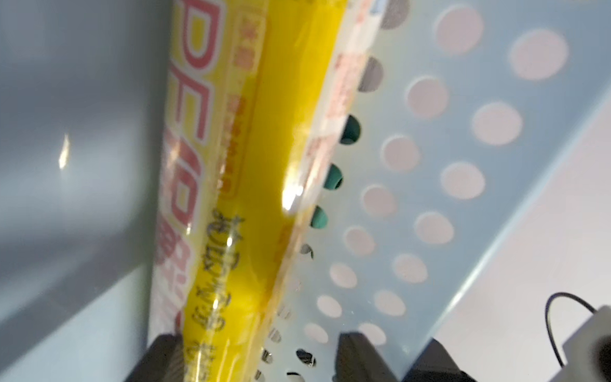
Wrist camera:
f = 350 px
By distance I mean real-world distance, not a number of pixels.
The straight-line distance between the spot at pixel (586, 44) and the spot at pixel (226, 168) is 0.070 metres.
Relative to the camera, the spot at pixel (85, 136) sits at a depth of 0.063 metres.
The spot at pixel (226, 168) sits 0.067 metres from the camera.
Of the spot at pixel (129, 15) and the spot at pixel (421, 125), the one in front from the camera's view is the spot at pixel (129, 15).
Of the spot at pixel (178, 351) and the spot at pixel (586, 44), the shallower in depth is the spot at pixel (586, 44).
